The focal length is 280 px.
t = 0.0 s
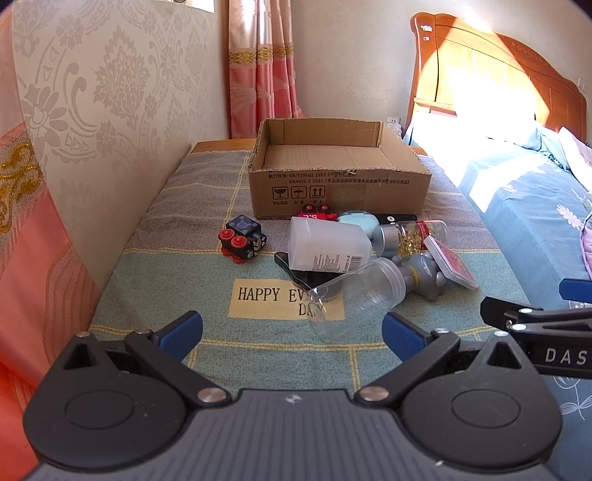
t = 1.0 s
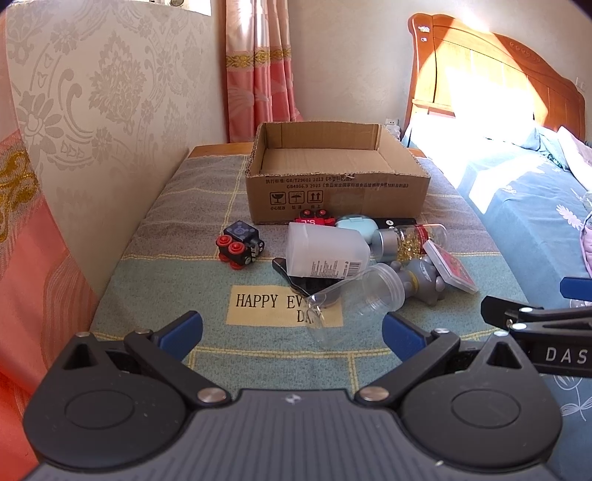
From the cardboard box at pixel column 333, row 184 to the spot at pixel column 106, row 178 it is 30 centimeters.
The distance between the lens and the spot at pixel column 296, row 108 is 133 centimeters.
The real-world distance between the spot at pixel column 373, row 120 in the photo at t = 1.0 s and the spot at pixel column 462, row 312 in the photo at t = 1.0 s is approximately 153 centimeters.
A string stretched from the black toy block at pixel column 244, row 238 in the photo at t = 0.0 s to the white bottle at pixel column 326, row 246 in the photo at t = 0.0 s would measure 10 centimeters.
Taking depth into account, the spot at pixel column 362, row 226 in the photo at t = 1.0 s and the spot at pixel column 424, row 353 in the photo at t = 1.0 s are 29 centimeters apart.
